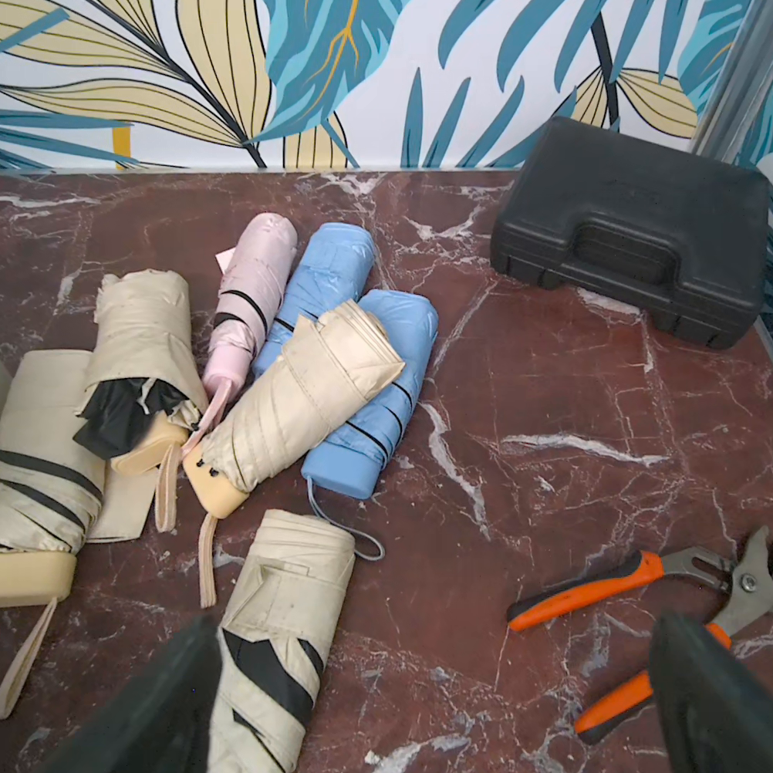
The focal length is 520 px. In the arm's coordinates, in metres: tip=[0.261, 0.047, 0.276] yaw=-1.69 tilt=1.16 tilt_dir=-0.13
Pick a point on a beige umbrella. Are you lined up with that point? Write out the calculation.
Beige umbrella: pixel (278, 605)
Where the gripper would land if lowered vertically: (423, 753)
Error right in the picture ≈ -0.088 m
Error up in the picture ≈ 0.061 m
Picture right, in the arm's axes = (cos(yaw), sin(yaw)) = (cos(-1.69), sin(-1.69)) = (-0.119, -0.993)
Picture up, in the arm's axes = (-sin(yaw), cos(yaw)) = (0.993, -0.119)
Move = error right * picture right + error up * picture up = -0.088 * (-0.119, -0.993) + 0.061 * (0.993, -0.119) = (0.071, 0.080) m
Goal = tip + move = (0.261, 0.047) + (0.071, 0.080) = (0.332, 0.127) m
Length of the move = sqrt(0.071^2 + 0.080^2) = 0.107 m
Lined up (within 0.02 m)? 0.107 >= 0.02, so no
